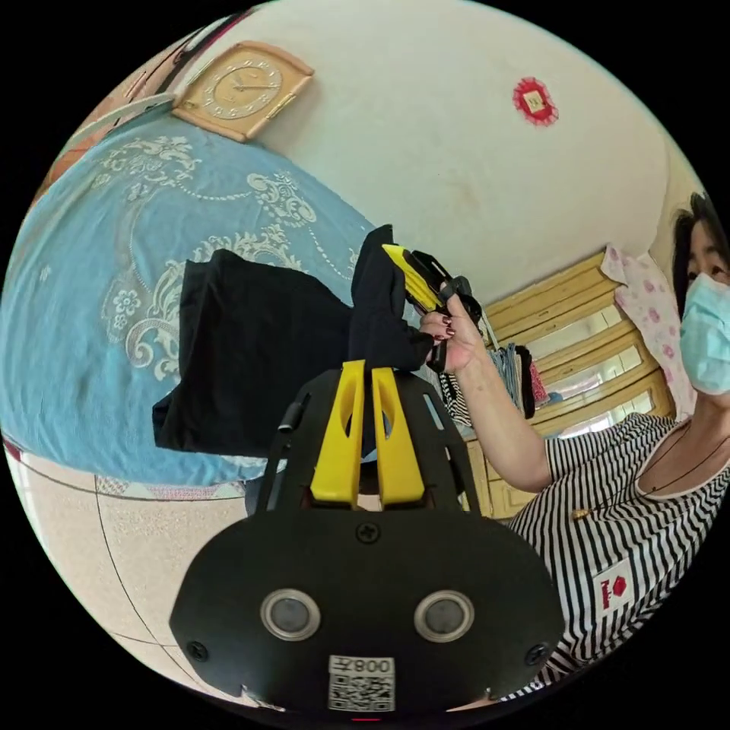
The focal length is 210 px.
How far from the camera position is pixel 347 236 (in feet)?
2.168

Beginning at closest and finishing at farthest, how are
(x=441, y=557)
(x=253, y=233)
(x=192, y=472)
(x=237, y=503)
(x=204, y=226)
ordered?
(x=441, y=557) → (x=192, y=472) → (x=204, y=226) → (x=253, y=233) → (x=237, y=503)

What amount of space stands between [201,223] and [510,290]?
6.905 feet

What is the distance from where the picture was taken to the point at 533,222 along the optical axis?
89.6cm

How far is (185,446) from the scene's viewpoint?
0.165 meters

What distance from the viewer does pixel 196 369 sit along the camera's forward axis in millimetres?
194

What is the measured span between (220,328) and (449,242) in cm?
130.2

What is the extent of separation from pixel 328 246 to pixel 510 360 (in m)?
0.964

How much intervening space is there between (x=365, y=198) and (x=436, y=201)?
361 millimetres

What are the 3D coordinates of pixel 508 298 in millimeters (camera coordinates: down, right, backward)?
(-648, 1262, -1608)

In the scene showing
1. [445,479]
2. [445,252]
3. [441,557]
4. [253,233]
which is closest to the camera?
[441,557]

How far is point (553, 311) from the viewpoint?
4.321ft

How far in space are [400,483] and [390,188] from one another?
1.108 metres

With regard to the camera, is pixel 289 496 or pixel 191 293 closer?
pixel 289 496

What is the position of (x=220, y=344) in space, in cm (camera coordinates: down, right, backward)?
(-3.3, -18.3, -22.7)

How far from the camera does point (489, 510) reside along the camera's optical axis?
4.792 feet

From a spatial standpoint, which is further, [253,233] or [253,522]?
[253,233]

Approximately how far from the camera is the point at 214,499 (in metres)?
0.530

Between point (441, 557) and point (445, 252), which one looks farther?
point (445, 252)

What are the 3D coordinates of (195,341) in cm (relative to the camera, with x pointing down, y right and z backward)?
(-3.5, -20.1, -20.1)

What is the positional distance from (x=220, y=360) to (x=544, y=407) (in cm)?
196.2

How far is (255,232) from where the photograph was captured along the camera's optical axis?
14.08 inches

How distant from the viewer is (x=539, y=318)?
139.6 cm
